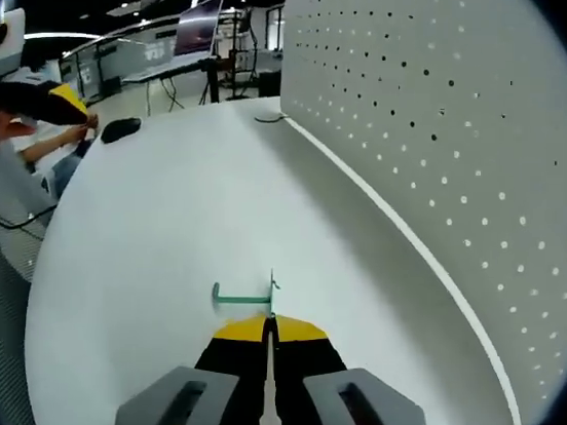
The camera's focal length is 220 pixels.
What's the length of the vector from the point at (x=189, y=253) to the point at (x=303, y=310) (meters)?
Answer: 0.104 meters
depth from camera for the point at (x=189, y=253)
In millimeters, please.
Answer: 170 millimeters
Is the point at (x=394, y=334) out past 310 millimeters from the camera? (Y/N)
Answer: N
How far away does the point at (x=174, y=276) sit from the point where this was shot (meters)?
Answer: 0.152 meters
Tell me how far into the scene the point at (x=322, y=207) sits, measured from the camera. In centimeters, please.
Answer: 22.2 centimeters
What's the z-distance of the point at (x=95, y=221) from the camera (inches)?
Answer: 7.2 inches
